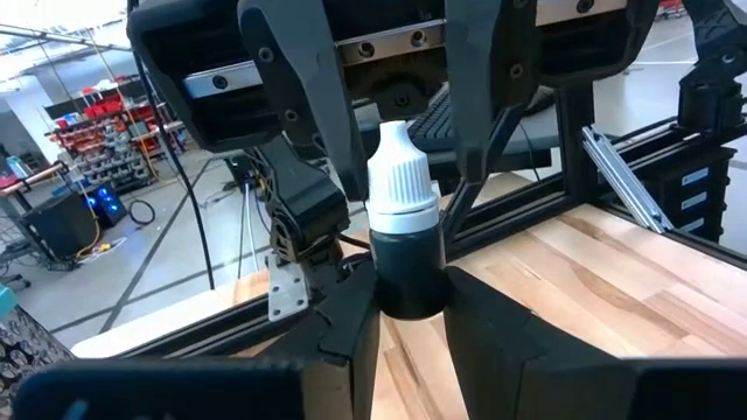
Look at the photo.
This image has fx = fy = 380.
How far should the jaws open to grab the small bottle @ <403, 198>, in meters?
About 0.016 m across.

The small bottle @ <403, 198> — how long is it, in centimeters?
4.8 cm, roughly.

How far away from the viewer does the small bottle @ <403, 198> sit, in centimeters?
Roughly 8.3 cm from the viewpoint.

